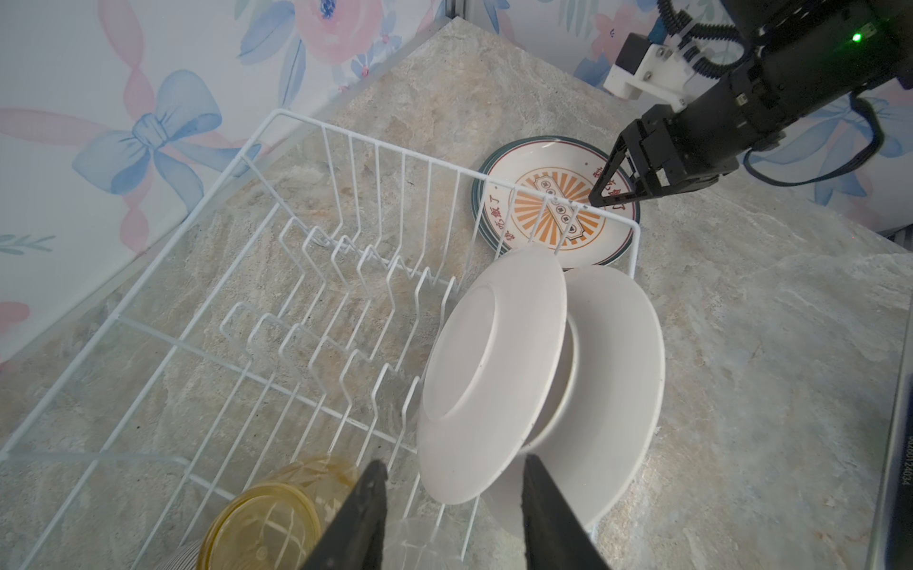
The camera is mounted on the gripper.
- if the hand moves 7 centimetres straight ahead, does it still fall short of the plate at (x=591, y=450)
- nope
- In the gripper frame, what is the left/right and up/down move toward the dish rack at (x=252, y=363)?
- left by 19.1 centimetres and down by 11.2 centimetres
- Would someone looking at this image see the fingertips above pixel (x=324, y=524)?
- yep
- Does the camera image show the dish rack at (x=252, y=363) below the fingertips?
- nope
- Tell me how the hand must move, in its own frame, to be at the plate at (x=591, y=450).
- right by 7.5 centimetres, down by 5.4 centimetres and forward by 5.1 centimetres
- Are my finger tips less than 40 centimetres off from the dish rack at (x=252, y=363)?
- yep
